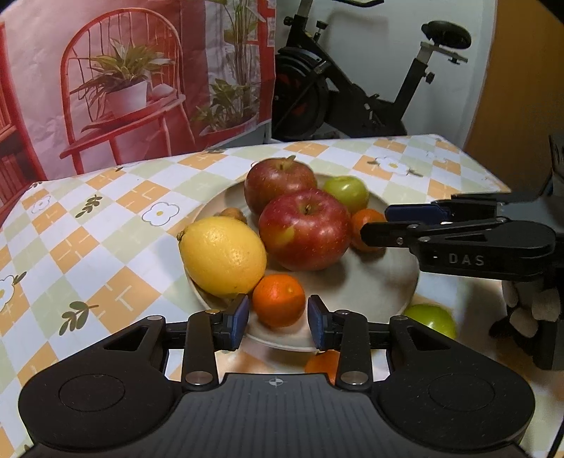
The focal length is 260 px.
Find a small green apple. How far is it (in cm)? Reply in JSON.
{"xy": [349, 190], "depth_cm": 23.2}
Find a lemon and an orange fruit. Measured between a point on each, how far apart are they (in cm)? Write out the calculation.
Lemon: at (222, 253), depth ≈ 16.4 cm
Orange fruit: at (279, 296), depth ≈ 16.6 cm
Gap in the image plane ≈ 4.5 cm
Depth gap = 16.6 - 16.4 = 0.2 cm
Total distance = √(gap in the image plane² + depth gap²) = √(4.5² + 0.2²) = 4.5 cm
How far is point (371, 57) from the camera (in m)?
1.05
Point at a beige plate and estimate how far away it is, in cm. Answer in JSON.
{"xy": [367, 283], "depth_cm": 20.6}
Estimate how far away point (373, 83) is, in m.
1.13
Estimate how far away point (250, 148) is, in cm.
38.8
